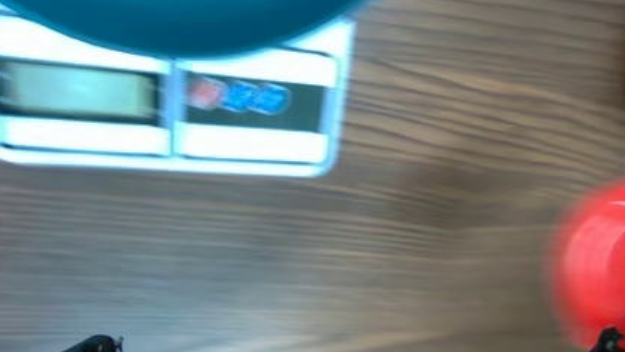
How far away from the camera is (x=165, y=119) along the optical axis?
0.732 feet

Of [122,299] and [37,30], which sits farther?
[122,299]

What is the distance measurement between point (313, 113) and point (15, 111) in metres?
0.125

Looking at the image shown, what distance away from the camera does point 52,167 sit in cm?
23.5

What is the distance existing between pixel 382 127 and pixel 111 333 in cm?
18.1

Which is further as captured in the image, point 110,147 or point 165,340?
point 165,340

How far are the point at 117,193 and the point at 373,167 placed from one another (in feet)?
0.432

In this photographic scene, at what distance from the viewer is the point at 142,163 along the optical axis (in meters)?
0.229

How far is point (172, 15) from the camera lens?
0.549 ft

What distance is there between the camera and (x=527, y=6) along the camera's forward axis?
0.866ft

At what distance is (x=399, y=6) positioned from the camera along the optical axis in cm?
24.9

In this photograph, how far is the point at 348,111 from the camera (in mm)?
257

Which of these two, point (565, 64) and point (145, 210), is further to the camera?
point (565, 64)

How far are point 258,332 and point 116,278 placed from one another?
82 millimetres

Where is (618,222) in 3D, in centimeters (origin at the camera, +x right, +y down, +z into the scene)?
(10.4, 1.6, 15.3)

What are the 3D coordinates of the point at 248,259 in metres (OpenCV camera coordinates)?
(-0.035, 0.046, 0.265)

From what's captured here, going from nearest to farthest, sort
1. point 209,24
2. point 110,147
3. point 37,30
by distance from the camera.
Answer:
point 209,24 → point 37,30 → point 110,147

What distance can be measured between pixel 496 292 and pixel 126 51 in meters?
0.268

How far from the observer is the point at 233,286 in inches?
10.53

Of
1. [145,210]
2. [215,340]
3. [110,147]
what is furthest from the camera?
[215,340]

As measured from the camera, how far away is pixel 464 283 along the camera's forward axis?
0.300m

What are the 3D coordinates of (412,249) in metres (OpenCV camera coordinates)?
(0.061, 0.044, 0.285)

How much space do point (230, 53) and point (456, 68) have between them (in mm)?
166
